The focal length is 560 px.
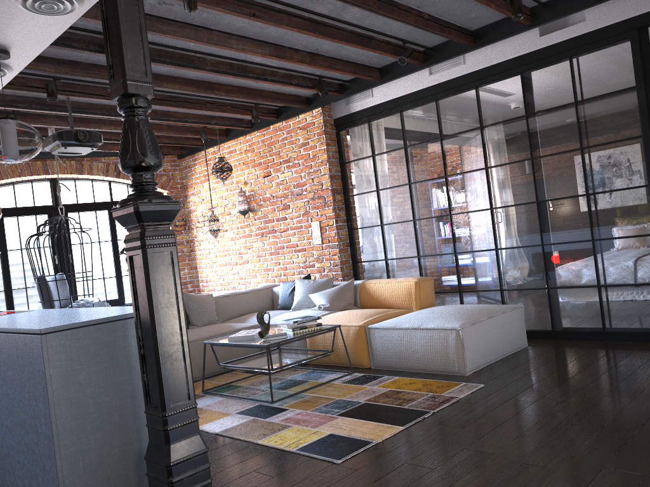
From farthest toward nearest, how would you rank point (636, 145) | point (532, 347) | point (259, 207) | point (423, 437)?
point (259, 207) → point (532, 347) → point (636, 145) → point (423, 437)

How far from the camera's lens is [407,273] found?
585cm

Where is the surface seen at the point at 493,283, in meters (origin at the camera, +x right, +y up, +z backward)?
(1.55, -0.34, -5.19)

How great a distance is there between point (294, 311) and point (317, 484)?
3.42m

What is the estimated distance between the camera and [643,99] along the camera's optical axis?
421cm

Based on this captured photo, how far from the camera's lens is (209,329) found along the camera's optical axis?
5266 mm

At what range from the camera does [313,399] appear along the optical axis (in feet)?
12.5

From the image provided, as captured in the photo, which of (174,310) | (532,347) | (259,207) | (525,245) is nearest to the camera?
(174,310)

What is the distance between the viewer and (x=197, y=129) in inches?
278

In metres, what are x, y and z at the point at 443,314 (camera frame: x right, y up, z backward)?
(0.92, -0.52, -4.36)

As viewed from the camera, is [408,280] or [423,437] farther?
[408,280]

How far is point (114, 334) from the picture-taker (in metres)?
2.32

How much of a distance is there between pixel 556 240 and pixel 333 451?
2947 mm

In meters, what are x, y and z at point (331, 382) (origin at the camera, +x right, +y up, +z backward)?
(0.04, -1.00, -4.18)

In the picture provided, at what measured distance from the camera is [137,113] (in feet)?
7.11

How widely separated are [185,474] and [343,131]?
15.6 ft

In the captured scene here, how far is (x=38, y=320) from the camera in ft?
8.65

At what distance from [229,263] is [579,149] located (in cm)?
466

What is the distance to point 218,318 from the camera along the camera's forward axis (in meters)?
6.01

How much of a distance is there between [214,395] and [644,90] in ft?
13.0

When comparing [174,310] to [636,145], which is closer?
[174,310]

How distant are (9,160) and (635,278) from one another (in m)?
4.46

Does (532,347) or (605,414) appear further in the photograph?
(532,347)
